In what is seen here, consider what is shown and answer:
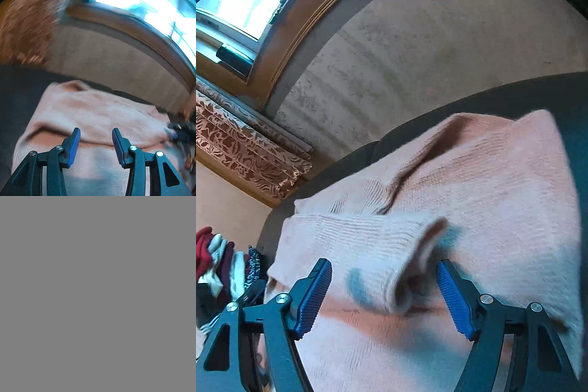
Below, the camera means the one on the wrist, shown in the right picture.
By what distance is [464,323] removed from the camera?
65 millimetres

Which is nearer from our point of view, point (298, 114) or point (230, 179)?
point (298, 114)

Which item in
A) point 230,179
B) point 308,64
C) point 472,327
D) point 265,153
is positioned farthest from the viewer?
point 230,179

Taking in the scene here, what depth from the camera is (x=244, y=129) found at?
16.88 inches

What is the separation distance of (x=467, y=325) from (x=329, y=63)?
571mm

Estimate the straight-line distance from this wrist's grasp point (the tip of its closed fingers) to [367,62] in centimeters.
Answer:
48.2

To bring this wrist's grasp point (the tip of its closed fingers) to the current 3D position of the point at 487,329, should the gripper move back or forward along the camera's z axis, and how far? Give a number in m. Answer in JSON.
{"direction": "back", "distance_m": 0.074}

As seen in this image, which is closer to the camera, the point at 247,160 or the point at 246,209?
the point at 247,160

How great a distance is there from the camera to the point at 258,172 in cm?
61.0

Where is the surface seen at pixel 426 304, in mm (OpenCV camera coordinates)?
(27, 80, 119)

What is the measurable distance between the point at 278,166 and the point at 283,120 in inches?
7.12

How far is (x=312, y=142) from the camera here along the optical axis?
2.187 ft

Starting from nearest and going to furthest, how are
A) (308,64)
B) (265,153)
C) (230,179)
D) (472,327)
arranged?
1. (472,327)
2. (308,64)
3. (265,153)
4. (230,179)

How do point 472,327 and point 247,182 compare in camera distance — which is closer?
point 472,327

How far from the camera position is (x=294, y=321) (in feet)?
0.189

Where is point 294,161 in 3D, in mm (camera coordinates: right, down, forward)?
(-350, -131, 594)

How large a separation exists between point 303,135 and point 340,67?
33.0cm

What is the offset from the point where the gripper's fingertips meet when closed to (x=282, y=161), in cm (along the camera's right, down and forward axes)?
(-38.6, -17.6, 44.6)

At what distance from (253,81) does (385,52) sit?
0.459m

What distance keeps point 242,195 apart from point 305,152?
1.168 metres

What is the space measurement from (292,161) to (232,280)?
0.454m

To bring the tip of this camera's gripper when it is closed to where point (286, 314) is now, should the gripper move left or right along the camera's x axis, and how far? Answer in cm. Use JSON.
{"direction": "left", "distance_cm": 4.2}

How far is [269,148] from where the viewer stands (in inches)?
20.19

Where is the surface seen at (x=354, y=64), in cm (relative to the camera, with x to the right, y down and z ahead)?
(-9.3, -35.7, 39.3)

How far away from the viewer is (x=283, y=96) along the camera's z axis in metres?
0.480

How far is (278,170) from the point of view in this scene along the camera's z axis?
618mm

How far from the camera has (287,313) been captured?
62 mm
